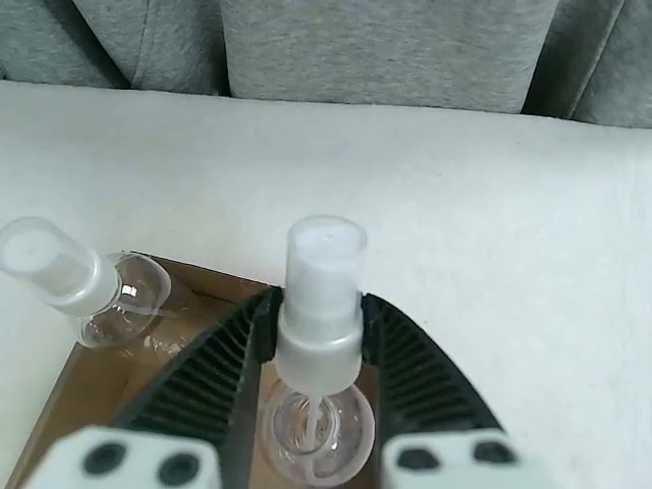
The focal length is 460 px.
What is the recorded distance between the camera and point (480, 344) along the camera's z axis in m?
0.249

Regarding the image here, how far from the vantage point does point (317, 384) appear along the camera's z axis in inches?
5.26

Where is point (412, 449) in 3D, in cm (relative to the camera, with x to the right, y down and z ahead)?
(1.3, 3.4, 7.7)

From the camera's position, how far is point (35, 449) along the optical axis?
0.198 meters

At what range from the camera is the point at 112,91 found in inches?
13.31

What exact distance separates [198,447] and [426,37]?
249 mm

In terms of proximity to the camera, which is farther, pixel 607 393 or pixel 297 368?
pixel 607 393

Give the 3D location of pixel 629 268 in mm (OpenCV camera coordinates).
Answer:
(165, 13, 259)

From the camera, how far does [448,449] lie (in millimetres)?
77

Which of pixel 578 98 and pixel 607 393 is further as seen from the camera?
pixel 578 98

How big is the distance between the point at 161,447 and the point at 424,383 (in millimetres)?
51

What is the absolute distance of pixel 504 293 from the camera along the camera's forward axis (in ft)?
0.849

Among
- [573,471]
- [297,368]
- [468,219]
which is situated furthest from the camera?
[468,219]

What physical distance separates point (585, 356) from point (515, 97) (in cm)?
16.2

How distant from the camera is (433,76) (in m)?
0.284

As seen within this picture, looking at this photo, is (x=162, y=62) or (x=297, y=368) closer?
(x=297, y=368)

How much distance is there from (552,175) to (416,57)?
0.110 meters

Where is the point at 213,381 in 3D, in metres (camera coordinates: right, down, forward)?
(-0.026, 0.029, 0.097)

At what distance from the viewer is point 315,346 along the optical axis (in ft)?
0.408

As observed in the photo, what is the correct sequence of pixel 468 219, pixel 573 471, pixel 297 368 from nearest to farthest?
pixel 297 368 → pixel 573 471 → pixel 468 219

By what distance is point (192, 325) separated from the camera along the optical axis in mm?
228

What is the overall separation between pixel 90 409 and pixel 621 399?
0.879ft
